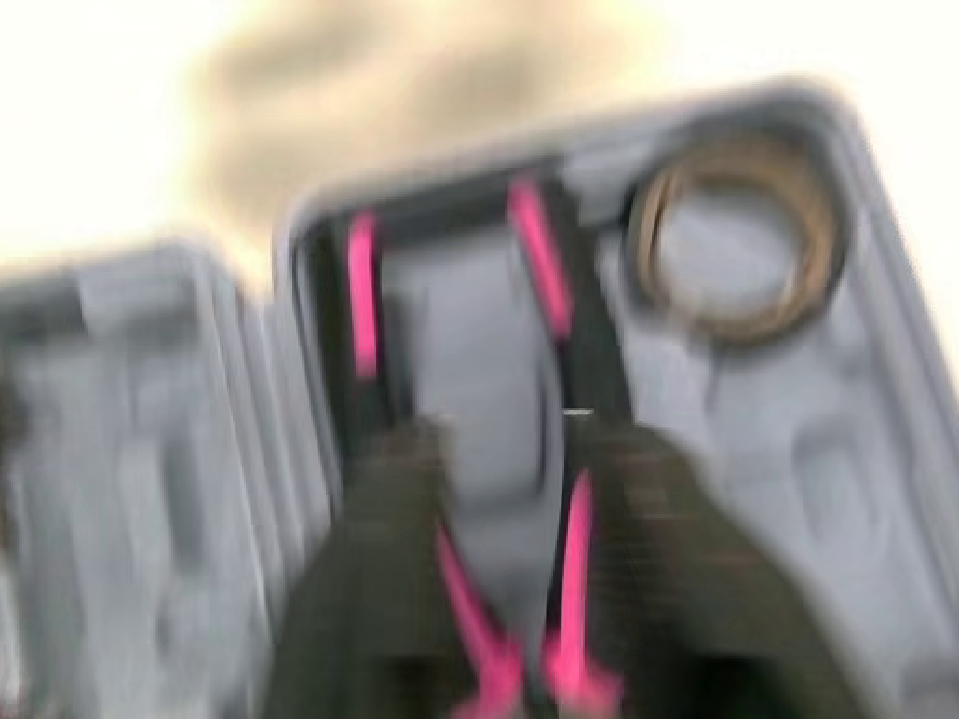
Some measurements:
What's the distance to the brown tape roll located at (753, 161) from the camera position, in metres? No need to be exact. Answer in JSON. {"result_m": 0.15}
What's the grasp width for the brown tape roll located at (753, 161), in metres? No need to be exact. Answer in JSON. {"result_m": 0.04}
